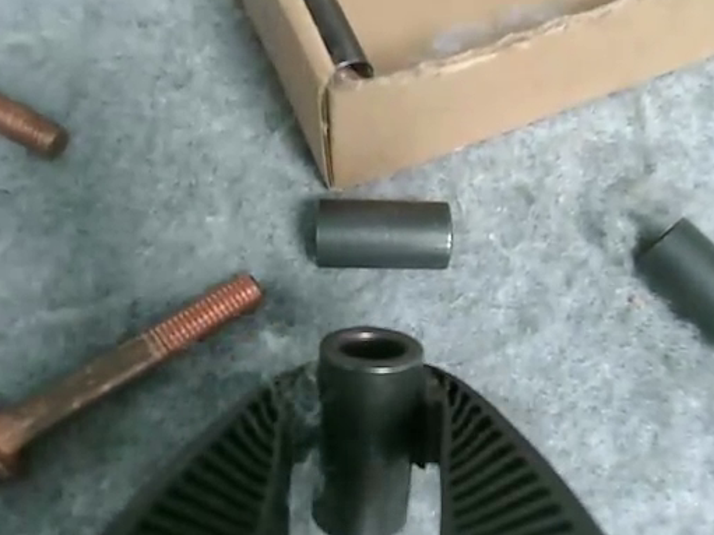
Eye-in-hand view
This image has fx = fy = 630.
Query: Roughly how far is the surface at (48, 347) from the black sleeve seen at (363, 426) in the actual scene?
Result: Around 0.092 m.
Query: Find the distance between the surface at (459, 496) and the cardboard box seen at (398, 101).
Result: roughly 0.087 m
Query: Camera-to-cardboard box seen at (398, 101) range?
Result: The cardboard box seen at (398, 101) sits about 0.142 m away.
